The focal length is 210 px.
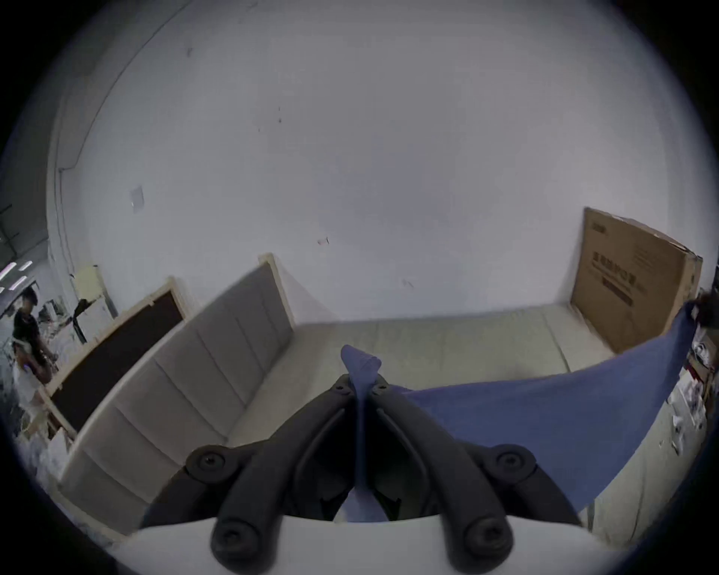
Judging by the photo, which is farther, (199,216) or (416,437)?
(199,216)

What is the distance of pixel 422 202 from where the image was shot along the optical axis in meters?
0.737

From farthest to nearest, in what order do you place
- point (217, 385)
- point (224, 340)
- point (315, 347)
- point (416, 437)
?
point (315, 347) > point (224, 340) > point (217, 385) > point (416, 437)

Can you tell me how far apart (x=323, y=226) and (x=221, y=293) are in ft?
1.535

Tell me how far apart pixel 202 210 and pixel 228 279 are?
1.332 feet

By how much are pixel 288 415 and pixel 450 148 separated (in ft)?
3.501

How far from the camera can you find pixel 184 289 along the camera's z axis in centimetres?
111.4

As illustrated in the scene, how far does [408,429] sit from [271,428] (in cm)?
66.3

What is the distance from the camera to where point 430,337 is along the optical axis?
0.800 meters

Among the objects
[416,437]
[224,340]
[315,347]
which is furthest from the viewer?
[315,347]

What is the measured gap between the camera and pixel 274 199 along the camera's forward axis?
0.804 m

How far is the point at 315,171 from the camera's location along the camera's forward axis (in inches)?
29.00

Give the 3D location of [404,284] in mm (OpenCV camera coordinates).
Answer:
(192, -18, 898)

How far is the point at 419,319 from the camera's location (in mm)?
925

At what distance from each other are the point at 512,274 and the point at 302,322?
104.5 cm

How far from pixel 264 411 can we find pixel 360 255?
690mm

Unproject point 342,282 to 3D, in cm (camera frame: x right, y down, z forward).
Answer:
(-7.8, -2.5, 93.8)

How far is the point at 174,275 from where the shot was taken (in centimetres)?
107.6

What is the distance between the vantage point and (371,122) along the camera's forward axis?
623 mm

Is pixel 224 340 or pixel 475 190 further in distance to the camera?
pixel 475 190

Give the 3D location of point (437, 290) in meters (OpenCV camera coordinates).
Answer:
(0.338, 0.009, 0.887)

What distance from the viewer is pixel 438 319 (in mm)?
895

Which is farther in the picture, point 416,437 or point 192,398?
point 192,398
